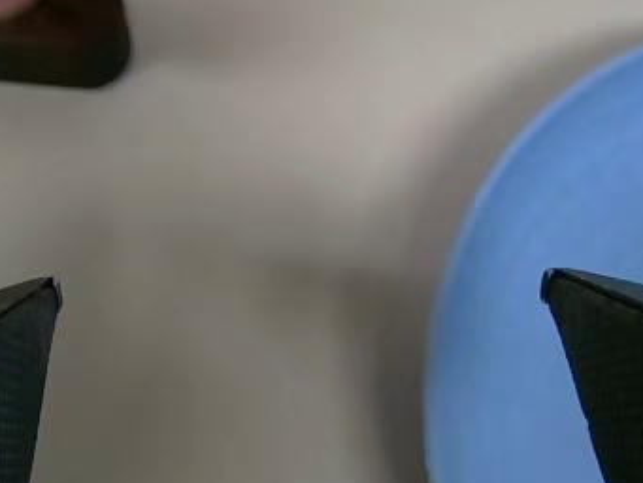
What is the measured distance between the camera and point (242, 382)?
0.562ft

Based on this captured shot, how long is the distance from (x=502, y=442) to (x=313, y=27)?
0.389 feet

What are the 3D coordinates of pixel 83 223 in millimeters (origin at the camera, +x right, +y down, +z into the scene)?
(-59, -4, 179)

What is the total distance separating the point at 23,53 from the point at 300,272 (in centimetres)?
9.1

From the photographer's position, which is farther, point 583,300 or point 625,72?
point 625,72

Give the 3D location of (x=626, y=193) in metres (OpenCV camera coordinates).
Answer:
(0.075, -0.012, 0.196)

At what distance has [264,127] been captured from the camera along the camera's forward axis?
0.643 feet

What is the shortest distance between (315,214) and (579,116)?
72 mm

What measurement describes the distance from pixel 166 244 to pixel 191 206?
1.2cm

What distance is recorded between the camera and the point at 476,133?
202mm

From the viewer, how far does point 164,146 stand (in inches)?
7.49

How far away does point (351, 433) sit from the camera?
170mm

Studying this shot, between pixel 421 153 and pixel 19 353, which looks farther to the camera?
pixel 421 153

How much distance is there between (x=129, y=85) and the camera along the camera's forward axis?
19.5 cm

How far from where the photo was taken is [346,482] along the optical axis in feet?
0.544

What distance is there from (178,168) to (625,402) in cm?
12.7

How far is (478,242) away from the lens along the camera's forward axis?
183 millimetres

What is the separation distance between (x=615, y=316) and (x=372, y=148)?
112mm

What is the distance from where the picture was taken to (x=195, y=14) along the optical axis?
0.206 meters

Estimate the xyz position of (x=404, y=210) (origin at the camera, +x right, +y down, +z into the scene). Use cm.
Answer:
(2.0, -0.8, 19.1)

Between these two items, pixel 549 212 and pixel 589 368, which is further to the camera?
pixel 549 212
